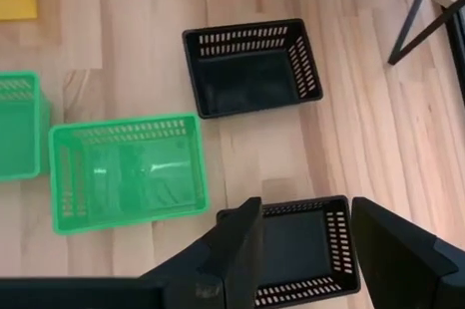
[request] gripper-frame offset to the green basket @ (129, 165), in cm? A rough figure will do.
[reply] 19 centimetres to the left, 10 centimetres down, 26 centimetres forward.
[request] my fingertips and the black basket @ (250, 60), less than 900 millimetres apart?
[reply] Yes.
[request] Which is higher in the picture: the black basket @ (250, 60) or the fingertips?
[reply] The black basket @ (250, 60).
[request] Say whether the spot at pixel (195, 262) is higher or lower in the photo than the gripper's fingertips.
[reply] Lower.
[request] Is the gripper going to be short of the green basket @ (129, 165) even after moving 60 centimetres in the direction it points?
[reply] No.
